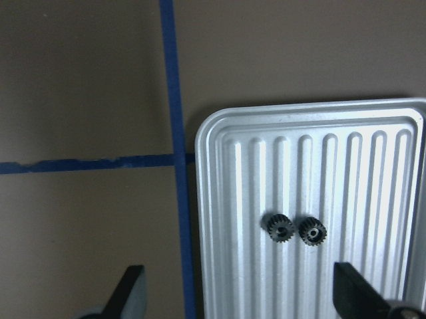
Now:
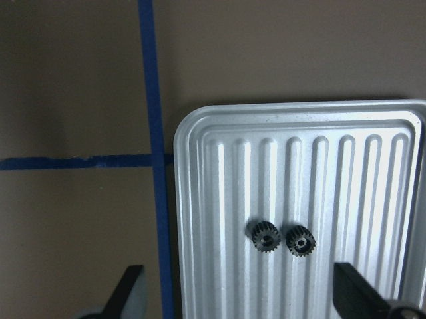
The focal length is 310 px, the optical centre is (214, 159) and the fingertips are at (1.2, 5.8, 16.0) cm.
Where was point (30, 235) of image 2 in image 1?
[61, 233]
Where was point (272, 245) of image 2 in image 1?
[286, 236]
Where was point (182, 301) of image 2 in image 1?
[203, 290]
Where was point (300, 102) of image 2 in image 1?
[310, 102]
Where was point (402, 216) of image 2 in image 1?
[407, 206]
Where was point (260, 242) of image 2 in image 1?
[275, 233]
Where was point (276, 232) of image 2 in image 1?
[290, 224]
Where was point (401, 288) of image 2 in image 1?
[407, 274]
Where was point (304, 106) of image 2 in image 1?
[314, 106]
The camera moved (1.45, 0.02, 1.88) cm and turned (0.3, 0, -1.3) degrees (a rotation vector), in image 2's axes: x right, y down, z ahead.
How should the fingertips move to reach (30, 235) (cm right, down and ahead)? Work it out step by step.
Same point in image 1: (61, 233)
Lens distortion: small
Without the rotation = (61, 233) rotated by (-0.3, 0, 1.3) degrees = (59, 231)
Parallax in x = 59 - 30 = 29 px
Pixels from centre = 59 - 214 = -155 px
Depth = (focal length * move right - pixels from centre * move ahead) / parallax = (310 * 1.45 - (-155) * 1.88) / 29 = (449.5 - (-291.4)) / 29 = 740.9 / 29 = 25.5 cm
Right of the camera = (x - centre x) * depth / focal length = (30 - 214) * 25.5 / 310 = -15.1 cm
Down from the camera = (y - centre y) * depth / focal length = (235 - 159) * 25.5 / 310 = 6.3 cm
From the fingertips = (right, down, depth) - fingertips = (-15.1, 6.3, 25.5) - (1.2, 5.8, 16.0) = (-16.3, 0.5, 9.5) cm
Would closing now pinch that exact spot? no
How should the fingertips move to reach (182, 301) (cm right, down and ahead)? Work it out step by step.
Same point in image 1: (203, 290)
Lens distortion: small
Without the rotation = (203, 290) rotated by (-0.3, 0, 1.3) degrees = (200, 292)
Parallax in x = 200 - 182 = 18 px
Pixels from centre = 200 - 214 = -14 px
Depth = (focal length * move right - pixels from centre * move ahead) / parallax = (310 * 1.45 - (-14) * 1.88) / 18 = (449.5 - (-26.32)) / 18 = 475.82 / 18 = 26.4 cm
Right of the camera = (x - centre x) * depth / focal length = (182 - 214) * 26.4 / 310 = -2.7 cm
Down from the camera = (y - centre y) * depth / focal length = (301 - 159) * 26.4 / 310 = 12.1 cm
From the fingertips = (right, down, depth) - fingertips = (-2.7, 12.1, 26.4) - (1.2, 5.8, 16.0) = (-3.9, 6.3, 10.4) cm
Would closing now pinch that exact spot? no
